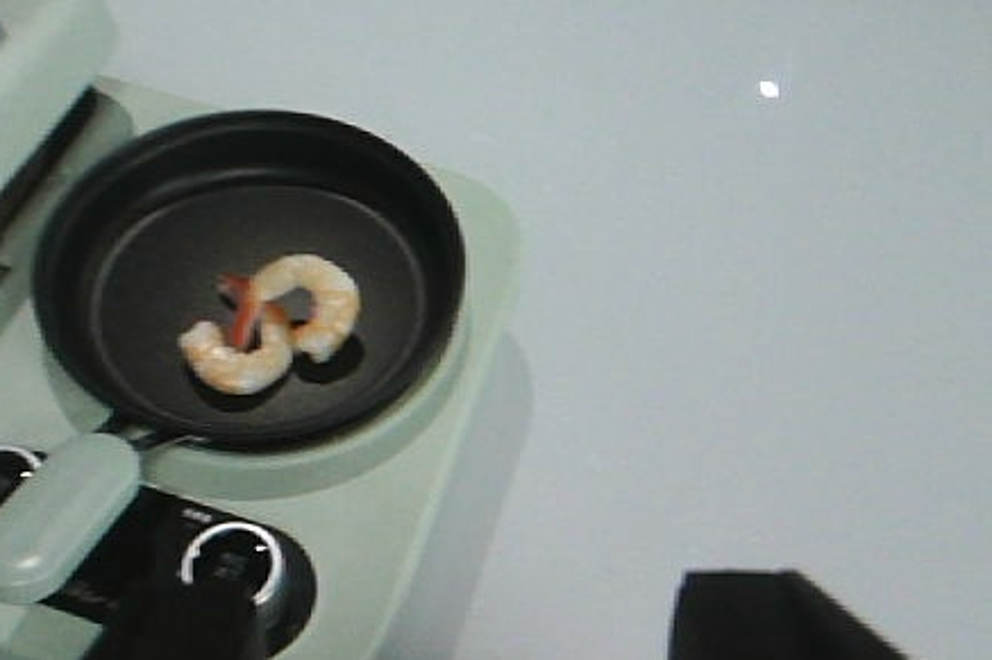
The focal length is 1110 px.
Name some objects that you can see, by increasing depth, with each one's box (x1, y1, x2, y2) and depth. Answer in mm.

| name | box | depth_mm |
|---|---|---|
| cooked shrimp | [177, 302, 293, 395] | 418 |
| cooked shrimp | [222, 254, 361, 363] | 423 |
| black frying pan | [34, 111, 465, 449] | 458 |

